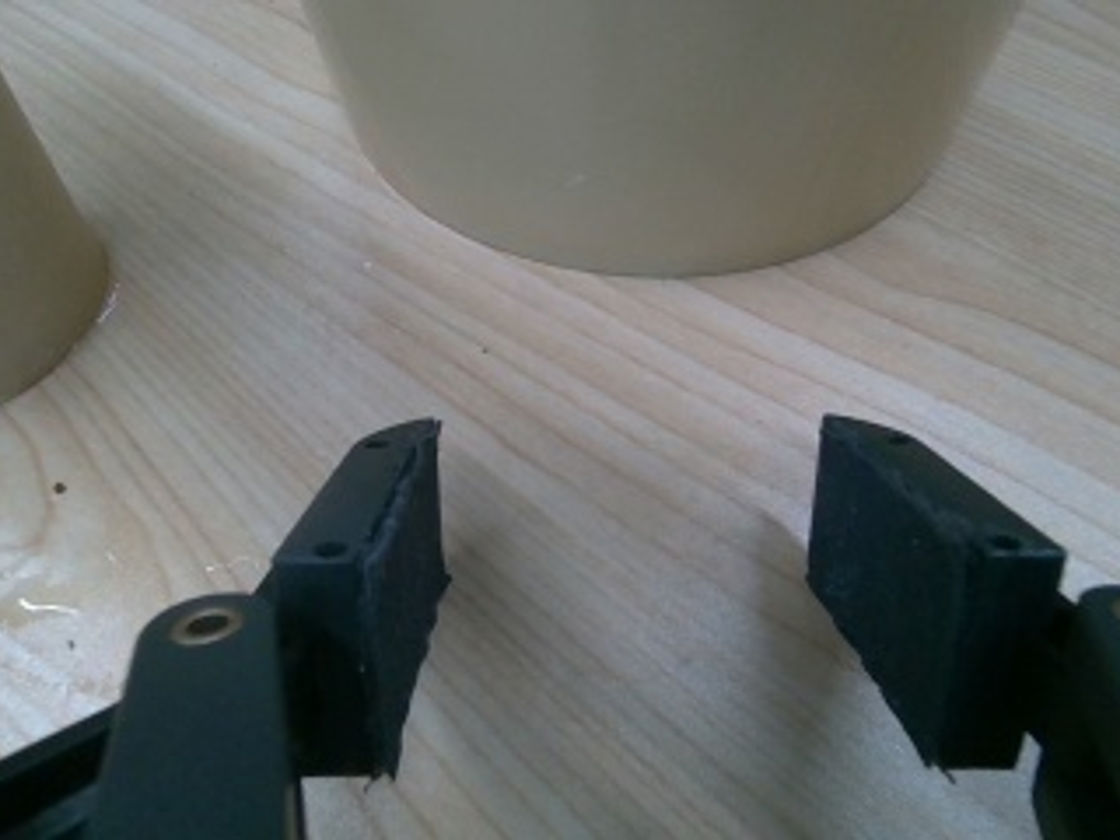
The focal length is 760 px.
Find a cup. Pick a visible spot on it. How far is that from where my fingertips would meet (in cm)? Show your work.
Where the fingertips would meet: pixel (622, 463), depth ≈ 11.2 cm
Cup: pixel (628, 134), depth ≈ 11.2 cm
Forward = object depth − fingertip depth = 11.2 − 11.2 = 0.0 cm
Right of the fingertips ≈ 0.1 cm
Down from the fingertips ≈ -4.9 cm
Distance = √(forward² + right² + down²) = √(0.0² + 0.1² + (-4.9)²) = 4.9 cm
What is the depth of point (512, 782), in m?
0.095
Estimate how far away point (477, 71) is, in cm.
11.0
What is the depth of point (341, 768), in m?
0.065
